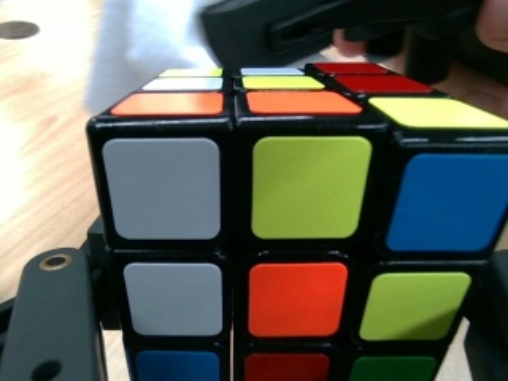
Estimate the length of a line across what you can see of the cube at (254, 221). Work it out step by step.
Actual size ≈ 6.8 cm
Endpoints: (103, 221), (504, 221)
Size in the image = 504 − 103 = 401 px
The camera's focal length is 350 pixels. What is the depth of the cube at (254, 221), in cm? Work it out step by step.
Distance from the camera = focal length × actual size ÷ size in the image = 350 × 6.8 ÷ 401 = 5.9 cm
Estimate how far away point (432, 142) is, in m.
0.050
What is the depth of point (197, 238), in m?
0.061
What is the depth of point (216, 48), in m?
0.108
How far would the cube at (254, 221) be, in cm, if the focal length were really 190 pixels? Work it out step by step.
Distance from the camera = focal length × actual size ÷ size in the image = 190 × 6.8 ÷ 401 = 3.2 cm
